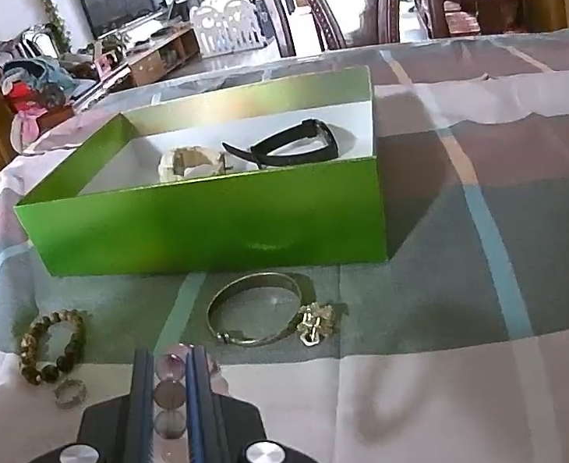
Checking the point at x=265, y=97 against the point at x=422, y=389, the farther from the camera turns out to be the point at x=265, y=97.
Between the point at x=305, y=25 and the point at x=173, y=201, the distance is 91.5 centimeters.
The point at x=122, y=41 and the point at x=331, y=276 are 423.5 centimeters apart.
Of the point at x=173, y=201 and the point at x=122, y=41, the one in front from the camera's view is the point at x=173, y=201.
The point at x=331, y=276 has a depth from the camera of 30.7 centimeters.
